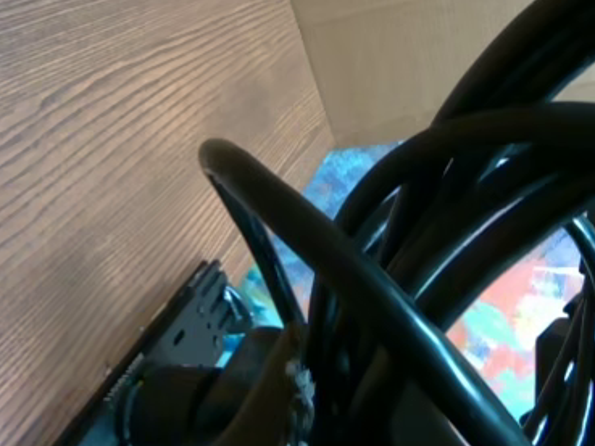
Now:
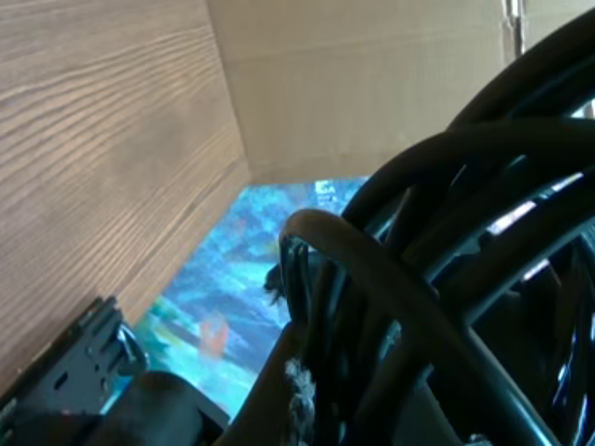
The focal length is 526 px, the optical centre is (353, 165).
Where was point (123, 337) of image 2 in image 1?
[229, 297]
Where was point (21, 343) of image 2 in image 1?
[141, 303]
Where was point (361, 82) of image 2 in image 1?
[441, 36]
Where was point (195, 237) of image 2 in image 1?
hidden
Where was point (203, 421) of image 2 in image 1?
hidden
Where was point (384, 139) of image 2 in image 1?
hidden
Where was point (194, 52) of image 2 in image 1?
[272, 19]
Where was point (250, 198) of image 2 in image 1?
[334, 162]
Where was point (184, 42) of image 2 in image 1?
[262, 10]
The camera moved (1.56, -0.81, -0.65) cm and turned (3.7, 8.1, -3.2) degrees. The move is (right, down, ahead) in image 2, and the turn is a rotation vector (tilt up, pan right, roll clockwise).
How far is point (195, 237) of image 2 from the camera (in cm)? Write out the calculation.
Match in image 1: hidden, so can't triangulate
Depth by eye ≈ 68.3 cm
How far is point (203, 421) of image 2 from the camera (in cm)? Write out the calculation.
Match in image 1: hidden, so can't triangulate
Depth by eye ≈ 34.1 cm
